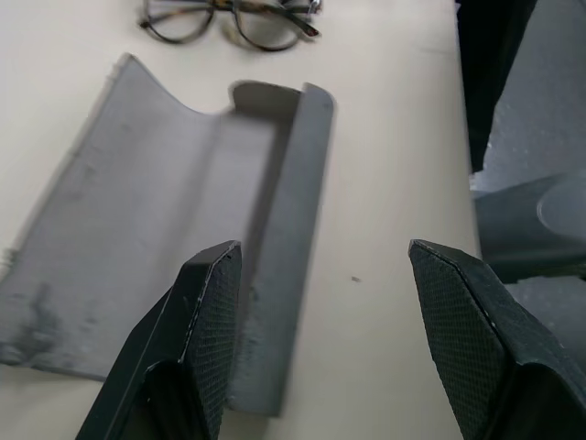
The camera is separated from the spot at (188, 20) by 0.263 metres.
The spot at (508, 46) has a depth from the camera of 0.770 metres.
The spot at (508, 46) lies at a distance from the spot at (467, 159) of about 0.760 metres.
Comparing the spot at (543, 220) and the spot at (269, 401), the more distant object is the spot at (543, 220).
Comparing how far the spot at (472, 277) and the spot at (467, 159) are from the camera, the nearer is the spot at (472, 277).
